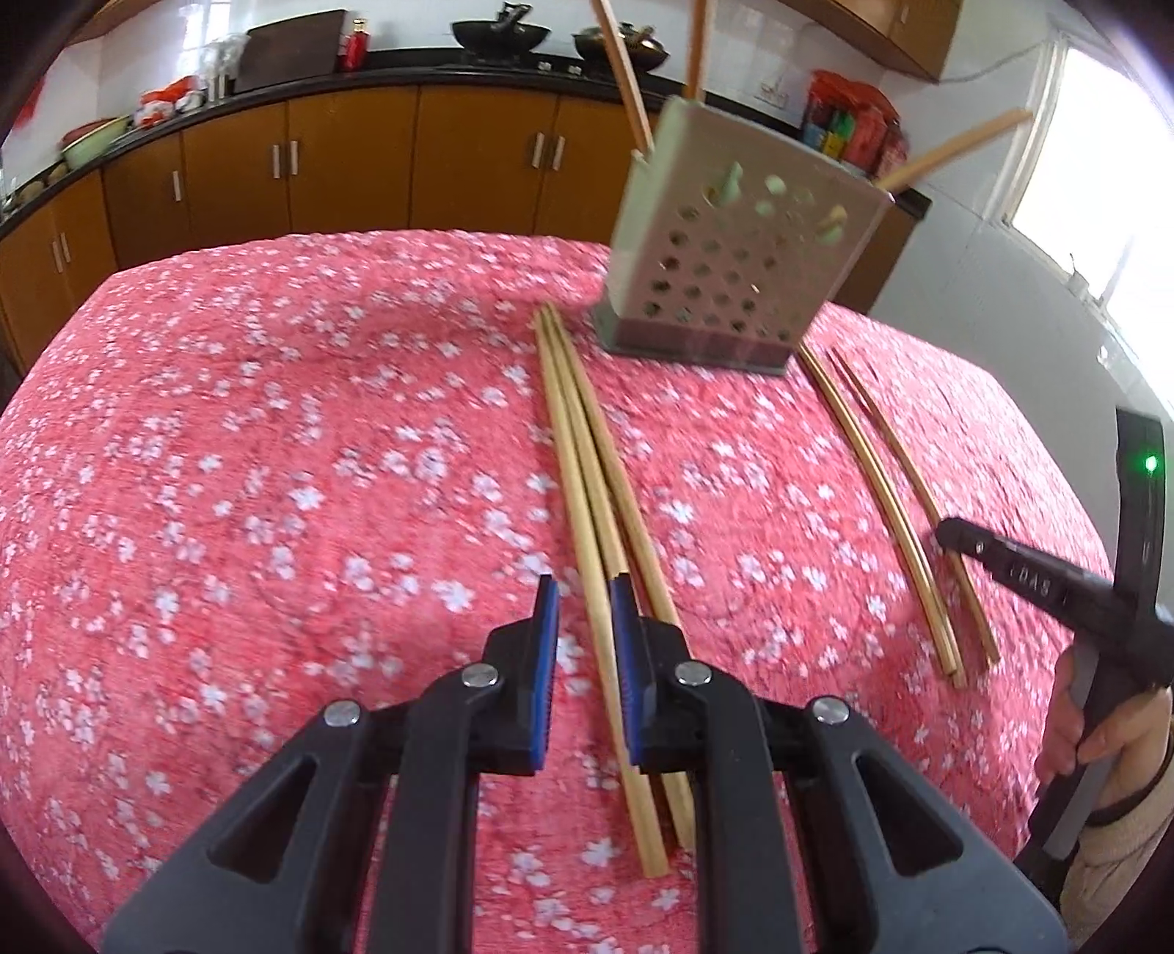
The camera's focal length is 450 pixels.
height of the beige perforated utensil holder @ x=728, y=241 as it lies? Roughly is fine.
It's 14 centimeters tall.
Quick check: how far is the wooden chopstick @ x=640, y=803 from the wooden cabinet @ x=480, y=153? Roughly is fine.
It comes to 136 centimeters.
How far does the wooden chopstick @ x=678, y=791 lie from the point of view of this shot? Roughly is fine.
About 11 centimeters.
